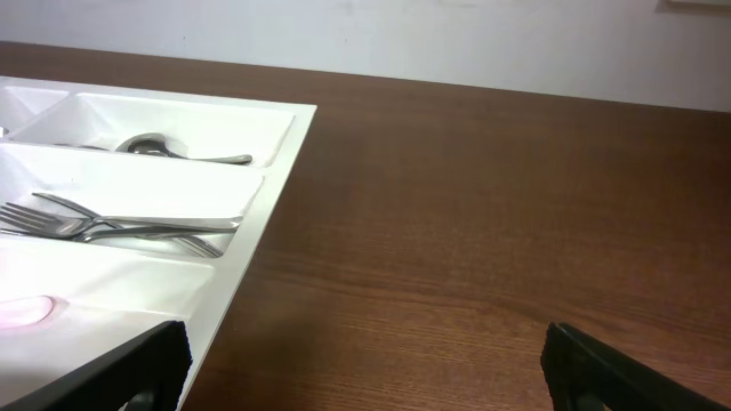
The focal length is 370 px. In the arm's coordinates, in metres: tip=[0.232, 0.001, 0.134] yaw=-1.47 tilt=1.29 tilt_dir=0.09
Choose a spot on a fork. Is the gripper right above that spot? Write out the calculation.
Fork: at (57, 226)
Going straight down, the gripper lands: below the picture
Gap right in the picture ≈ -0.250 m
Gap up in the picture ≈ 0.170 m
Picture right, in the arm's axes = (cos(yaw), sin(yaw)) = (cos(-1.47), sin(-1.47)) = (0.101, -0.995)
Picture up, in the arm's axes = (-sin(yaw), cos(yaw)) = (0.995, 0.101)
Move = gap right * picture right + gap up * picture up = -0.250 * (0.101, -0.995) + 0.170 * (0.995, 0.101) = (0.144, 0.266) m
Goal = tip + move = (0.232, 0.001) + (0.144, 0.266) = (0.376, 0.267) m
Distance to move = sqrt(0.144^2 + 0.266^2) = 0.302 m
Lined up (within 0.02 m)? 0.302 >= 0.02, so no
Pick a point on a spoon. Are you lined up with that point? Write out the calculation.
Spoon: at (145, 144)
Going straight down, the gripper lands: below the picture
Gap right in the picture ≈ -0.226 m
Gap up in the picture ≈ 0.288 m
Picture right, in the arm's axes = (cos(yaw), sin(yaw)) = (cos(-1.47), sin(-1.47)) = (0.101, -0.995)
Picture up, in the arm's axes = (-sin(yaw), cos(yaw)) = (0.995, 0.101)
Move = gap right * picture right + gap up * picture up = -0.226 * (0.101, -0.995) + 0.288 * (0.995, 0.101) = (0.264, 0.254) m
Goal = tip + move = (0.232, 0.001) + (0.264, 0.254) = (0.496, 0.255) m
Distance to move = sqrt(0.264^2 + 0.254^2) = 0.366 m
Lined up (within 0.02 m)? 0.366 >= 0.02, so no
